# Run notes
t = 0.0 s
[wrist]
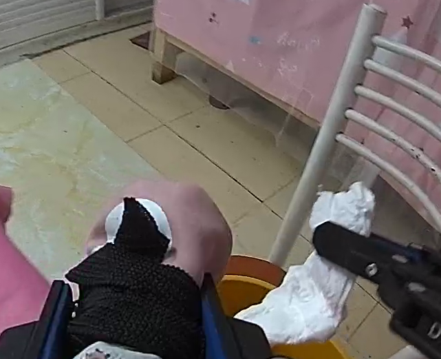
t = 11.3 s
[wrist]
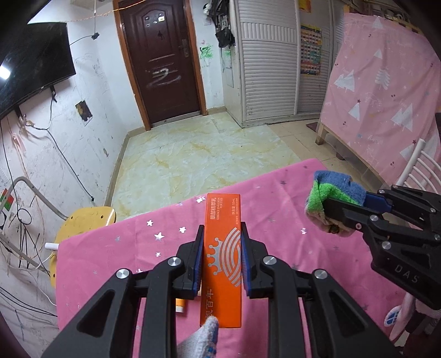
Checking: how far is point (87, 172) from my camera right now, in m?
1.01 m

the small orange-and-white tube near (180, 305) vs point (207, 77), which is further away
Point (207, 77)

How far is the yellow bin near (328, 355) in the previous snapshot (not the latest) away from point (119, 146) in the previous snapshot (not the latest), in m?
1.22 m

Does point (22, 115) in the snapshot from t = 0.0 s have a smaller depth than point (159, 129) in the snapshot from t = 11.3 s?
Yes

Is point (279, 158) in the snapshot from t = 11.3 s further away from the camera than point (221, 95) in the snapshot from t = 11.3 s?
No

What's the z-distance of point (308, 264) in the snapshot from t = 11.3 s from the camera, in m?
0.18 m

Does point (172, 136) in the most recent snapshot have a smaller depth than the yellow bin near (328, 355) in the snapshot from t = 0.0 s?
No

